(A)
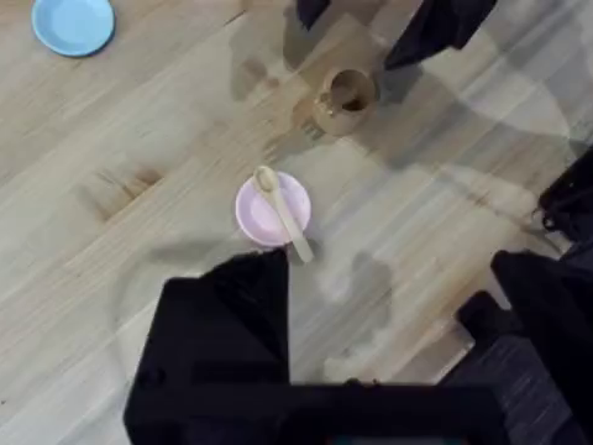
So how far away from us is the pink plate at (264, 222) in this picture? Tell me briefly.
47.2 centimeters from the camera.
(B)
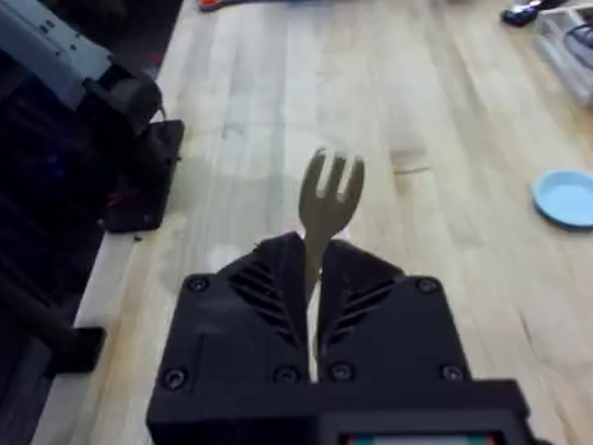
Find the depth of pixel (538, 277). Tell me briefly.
Looks like 43.4 centimeters.
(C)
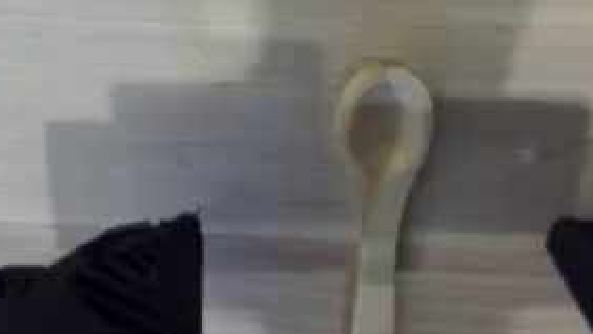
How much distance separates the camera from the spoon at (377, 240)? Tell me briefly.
22.4 centimeters, roughly.
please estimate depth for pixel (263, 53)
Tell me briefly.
Its depth is about 19.8 centimeters.
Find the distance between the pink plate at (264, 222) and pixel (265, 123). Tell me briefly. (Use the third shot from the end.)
roughly 10.8 centimeters
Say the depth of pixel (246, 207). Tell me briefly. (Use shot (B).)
Depth: 55.2 centimeters.
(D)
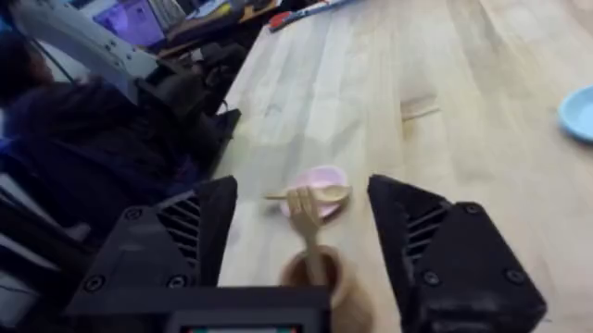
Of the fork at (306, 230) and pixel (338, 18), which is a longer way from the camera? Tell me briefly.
I'd go with pixel (338, 18).
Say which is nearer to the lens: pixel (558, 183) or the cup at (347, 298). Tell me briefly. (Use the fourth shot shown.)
The cup at (347, 298) is closer.
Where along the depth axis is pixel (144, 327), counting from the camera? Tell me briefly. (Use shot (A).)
It's 44.7 centimeters away.
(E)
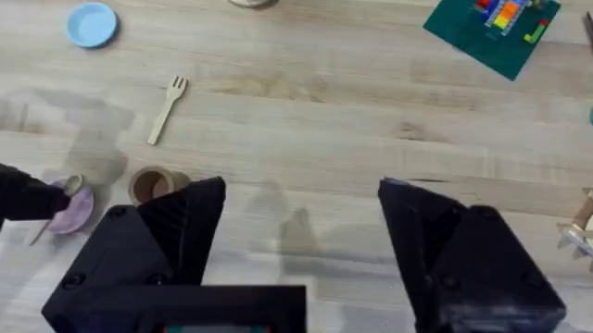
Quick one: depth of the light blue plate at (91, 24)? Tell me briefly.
Roughly 53.7 centimeters from the viewpoint.
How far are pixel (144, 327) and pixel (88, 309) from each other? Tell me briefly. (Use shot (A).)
roughly 5.7 centimeters
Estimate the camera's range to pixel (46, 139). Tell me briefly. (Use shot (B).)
Estimated at 130.4 centimeters.
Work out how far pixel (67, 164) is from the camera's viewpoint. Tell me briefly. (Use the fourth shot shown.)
It's about 119.7 centimeters away.
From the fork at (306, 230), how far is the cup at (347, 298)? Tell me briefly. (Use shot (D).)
Around 5.6 centimeters, point to point.
